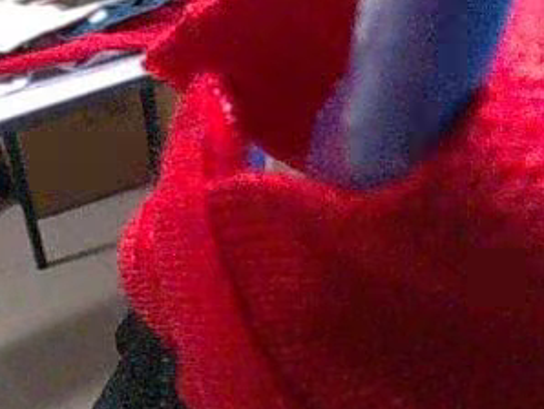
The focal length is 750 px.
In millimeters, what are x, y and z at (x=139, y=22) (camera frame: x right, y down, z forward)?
(-156, -213, 863)

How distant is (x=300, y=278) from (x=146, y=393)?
2.7cm

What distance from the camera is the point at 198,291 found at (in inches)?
2.20

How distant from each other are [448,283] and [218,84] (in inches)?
0.99

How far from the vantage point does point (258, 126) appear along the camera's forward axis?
66 mm

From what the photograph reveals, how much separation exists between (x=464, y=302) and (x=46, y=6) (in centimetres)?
86.3

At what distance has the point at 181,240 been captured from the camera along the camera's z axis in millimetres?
56

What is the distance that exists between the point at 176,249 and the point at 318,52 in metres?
0.019

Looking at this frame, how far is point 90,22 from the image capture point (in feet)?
2.751

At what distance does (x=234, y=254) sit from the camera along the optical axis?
0.178ft

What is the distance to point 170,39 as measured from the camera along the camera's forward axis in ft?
0.220

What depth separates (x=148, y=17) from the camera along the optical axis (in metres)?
0.867

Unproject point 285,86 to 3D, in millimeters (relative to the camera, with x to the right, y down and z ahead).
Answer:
(1, -10, 63)

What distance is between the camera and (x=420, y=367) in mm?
53
